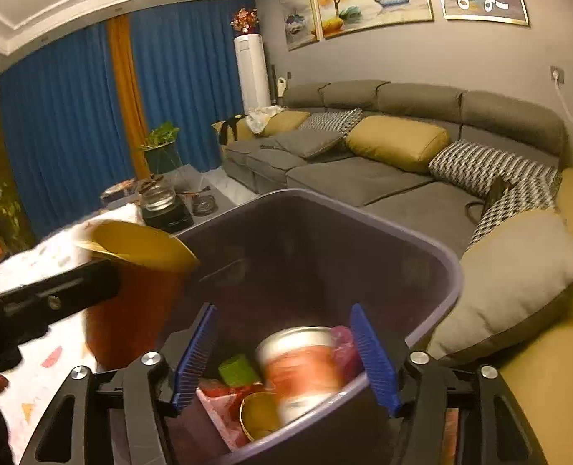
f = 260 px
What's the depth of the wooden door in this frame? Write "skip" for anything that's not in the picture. skip
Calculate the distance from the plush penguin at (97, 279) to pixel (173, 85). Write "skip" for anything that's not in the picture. skip
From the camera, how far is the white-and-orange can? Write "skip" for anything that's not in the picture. 0.18 m
